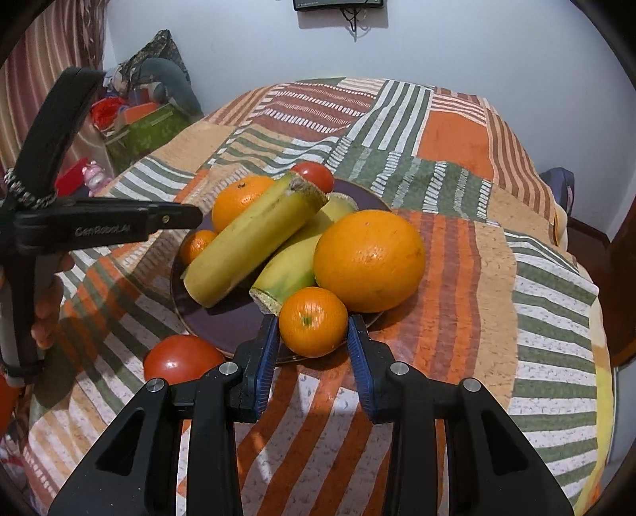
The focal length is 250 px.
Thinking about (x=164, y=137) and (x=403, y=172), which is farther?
(x=164, y=137)

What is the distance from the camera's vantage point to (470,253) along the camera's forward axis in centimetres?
16.8

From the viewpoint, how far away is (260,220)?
0.142 meters

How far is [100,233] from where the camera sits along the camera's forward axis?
8.4cm

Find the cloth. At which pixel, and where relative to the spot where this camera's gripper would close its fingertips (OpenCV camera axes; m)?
(457, 278), offset (0.105, -0.025, 0.026)

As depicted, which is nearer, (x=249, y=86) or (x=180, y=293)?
(x=180, y=293)

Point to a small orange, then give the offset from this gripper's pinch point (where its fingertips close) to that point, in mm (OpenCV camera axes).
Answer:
(313, 320), offset (0, -10, -19)

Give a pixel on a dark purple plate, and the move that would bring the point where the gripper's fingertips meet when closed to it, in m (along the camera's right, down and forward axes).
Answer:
[207,322], offset (-0.075, 0.005, 0.031)

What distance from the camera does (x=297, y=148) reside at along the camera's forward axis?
321 millimetres

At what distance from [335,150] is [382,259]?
0.232 metres

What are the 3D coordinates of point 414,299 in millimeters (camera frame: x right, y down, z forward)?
(68, 24, 150)

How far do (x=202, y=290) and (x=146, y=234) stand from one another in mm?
56

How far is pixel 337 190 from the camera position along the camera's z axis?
223 mm

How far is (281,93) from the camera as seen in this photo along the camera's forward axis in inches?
14.96

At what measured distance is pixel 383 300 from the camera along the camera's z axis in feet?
0.390

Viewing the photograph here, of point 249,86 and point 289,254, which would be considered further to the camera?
point 249,86

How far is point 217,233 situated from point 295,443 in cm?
16.3

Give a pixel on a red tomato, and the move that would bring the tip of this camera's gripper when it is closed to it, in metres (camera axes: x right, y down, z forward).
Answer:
(314, 175), offset (0.002, -0.112, 0.072)

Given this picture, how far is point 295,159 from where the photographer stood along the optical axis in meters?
0.293

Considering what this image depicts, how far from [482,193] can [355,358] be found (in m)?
0.286

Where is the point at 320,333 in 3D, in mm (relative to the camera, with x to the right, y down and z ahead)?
(4, 32, 109)
